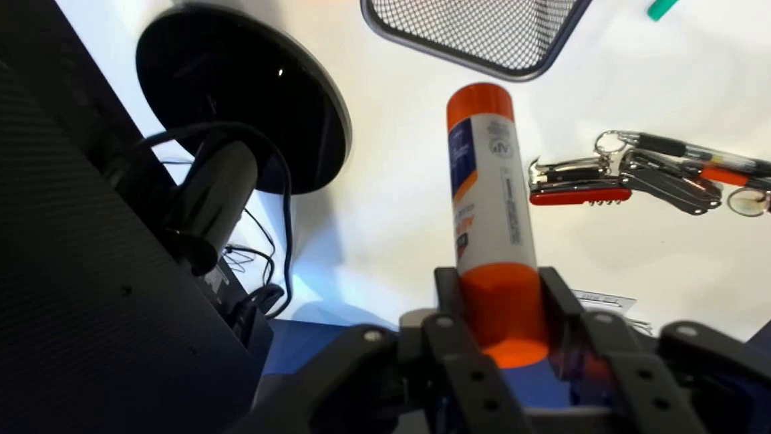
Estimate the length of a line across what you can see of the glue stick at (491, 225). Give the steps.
Physical size ~ 2.6 cm
Endpoints: (454, 230), (530, 221)
Size in pixels = sqrt((530 - 454)**2 + (230 - 221)**2) = 77 px
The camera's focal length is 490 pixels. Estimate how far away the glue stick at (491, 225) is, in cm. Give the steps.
Distance from the camera = focal length * physical size / size in pixels = 490 * 2.6 / 77 = 16.5 cm
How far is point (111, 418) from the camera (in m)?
0.303
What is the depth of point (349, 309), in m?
0.784
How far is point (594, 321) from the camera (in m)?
0.126
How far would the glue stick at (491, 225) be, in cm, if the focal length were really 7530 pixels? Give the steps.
Distance from the camera = focal length * physical size / size in pixels = 7530 * 2.6 / 77 = 254.3 cm
